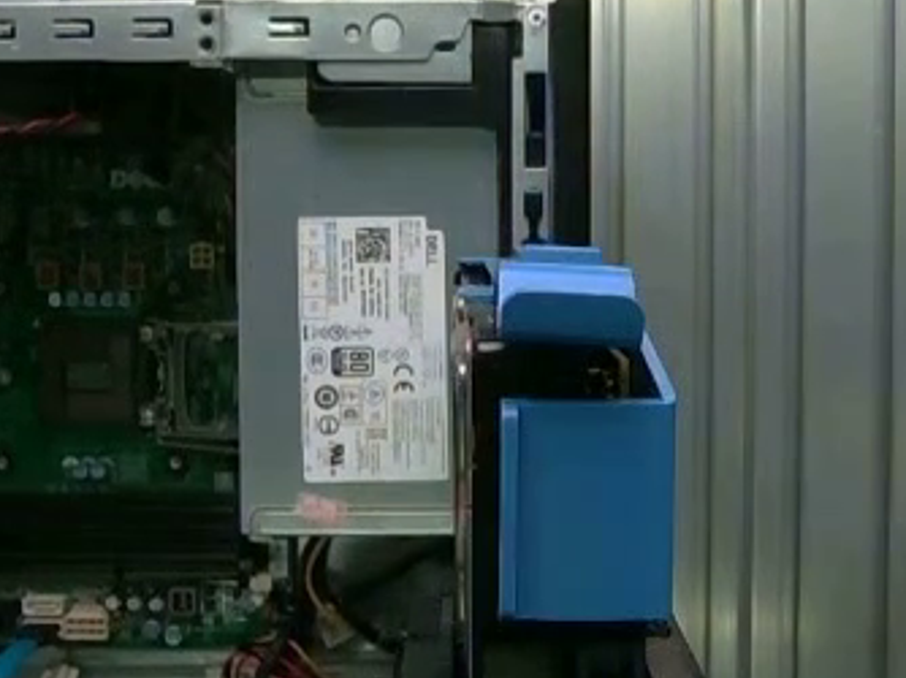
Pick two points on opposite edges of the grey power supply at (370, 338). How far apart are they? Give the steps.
True size ≈ 11.7 cm
Opposite edges: (370, 128), (370, 530)
Size in pixels = 530 - 128 = 402 px
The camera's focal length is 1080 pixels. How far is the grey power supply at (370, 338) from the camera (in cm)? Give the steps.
Depth = focal length * true size / size in pixels = 1080 * 11.7 / 402 = 31.4 cm
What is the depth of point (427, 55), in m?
0.296
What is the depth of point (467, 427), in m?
0.130
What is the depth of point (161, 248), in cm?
44.9
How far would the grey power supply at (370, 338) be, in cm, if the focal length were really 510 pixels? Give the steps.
Depth = focal length * true size / size in pixels = 510 * 11.7 / 402 = 14.8 cm
